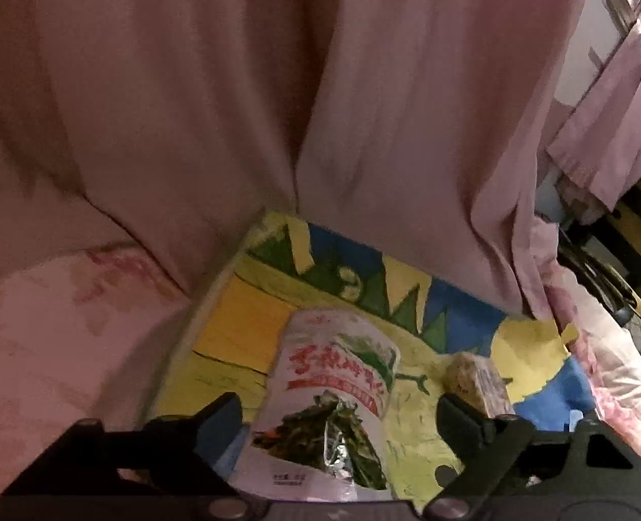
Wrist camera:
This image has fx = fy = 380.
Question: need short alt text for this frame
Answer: Open gripper over snack packets by pink fabric

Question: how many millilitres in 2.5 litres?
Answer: 2500 mL

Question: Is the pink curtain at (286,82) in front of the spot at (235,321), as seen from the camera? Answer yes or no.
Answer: No.

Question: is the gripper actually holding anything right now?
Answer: No, the jaws are open and don't appear to be gripping anything.

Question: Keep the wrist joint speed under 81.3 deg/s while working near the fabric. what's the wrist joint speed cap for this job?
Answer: The wrist joint must stay under 81.3 deg/s.

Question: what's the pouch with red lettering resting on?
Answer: It's lying on a colourful surface printed with a cartoon-style scene.

